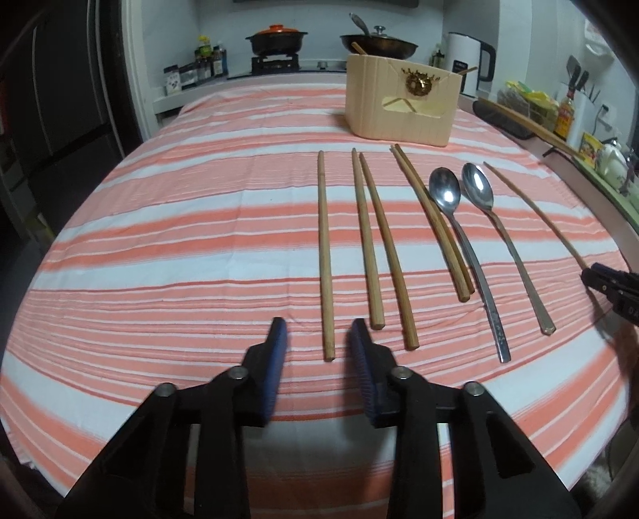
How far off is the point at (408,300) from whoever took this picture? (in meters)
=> It's about 0.134 m away.
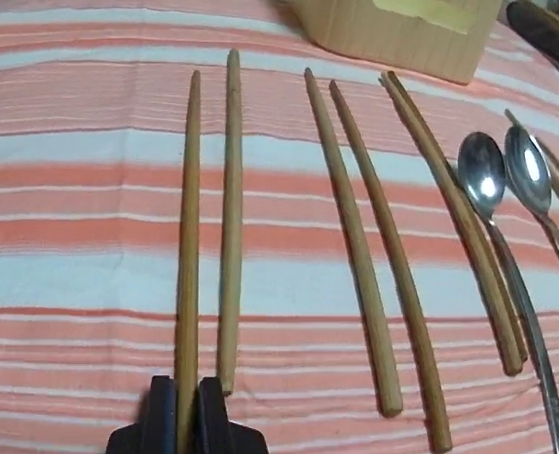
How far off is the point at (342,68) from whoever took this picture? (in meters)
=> It's about 0.313 m away.
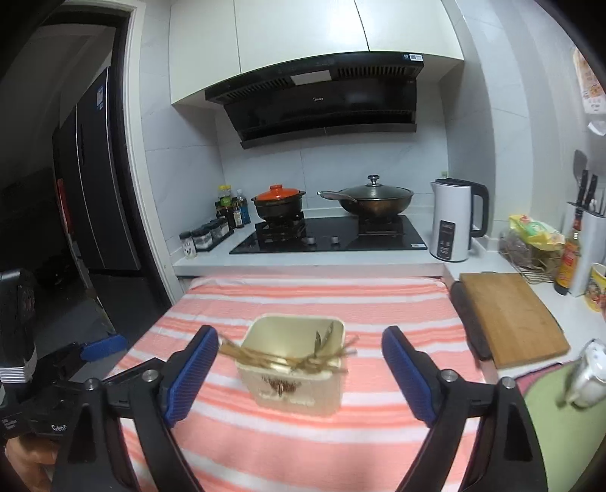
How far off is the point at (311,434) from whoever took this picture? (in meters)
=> It's about 0.298 m away.
